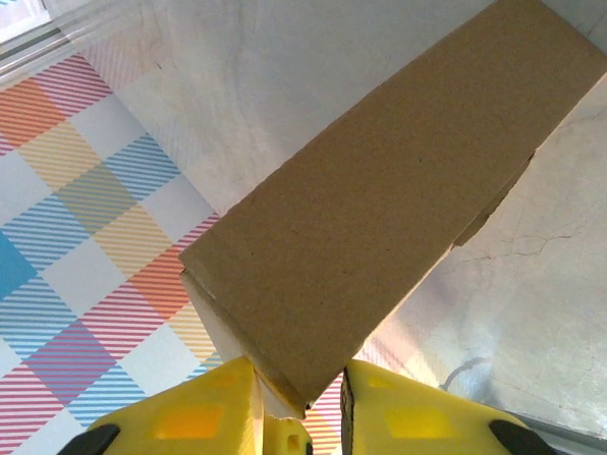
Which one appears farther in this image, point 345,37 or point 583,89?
point 345,37

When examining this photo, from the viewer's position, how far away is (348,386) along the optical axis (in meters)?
0.079

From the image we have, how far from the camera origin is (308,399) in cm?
8.1

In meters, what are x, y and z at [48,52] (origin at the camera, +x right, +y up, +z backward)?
(-0.407, 0.279, -0.626)

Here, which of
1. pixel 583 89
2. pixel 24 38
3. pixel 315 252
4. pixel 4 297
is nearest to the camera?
pixel 315 252

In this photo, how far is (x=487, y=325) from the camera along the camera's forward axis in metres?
0.274

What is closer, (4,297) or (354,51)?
(354,51)

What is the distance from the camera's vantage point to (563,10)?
12.7cm

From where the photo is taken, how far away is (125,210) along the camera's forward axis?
631mm

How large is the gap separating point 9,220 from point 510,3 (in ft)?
2.212

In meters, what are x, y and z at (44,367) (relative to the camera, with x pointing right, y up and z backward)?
(-0.367, -0.199, -0.555)

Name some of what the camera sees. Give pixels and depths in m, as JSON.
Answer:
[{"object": "box", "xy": [403, 177], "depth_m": 0.100}]

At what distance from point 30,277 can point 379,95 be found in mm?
633

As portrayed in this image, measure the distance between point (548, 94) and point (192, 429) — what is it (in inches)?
5.01

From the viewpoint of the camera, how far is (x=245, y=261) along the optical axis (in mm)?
91

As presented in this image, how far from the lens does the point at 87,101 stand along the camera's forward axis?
0.644 metres

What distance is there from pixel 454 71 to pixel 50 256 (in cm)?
63.7

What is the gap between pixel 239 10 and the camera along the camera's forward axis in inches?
9.75
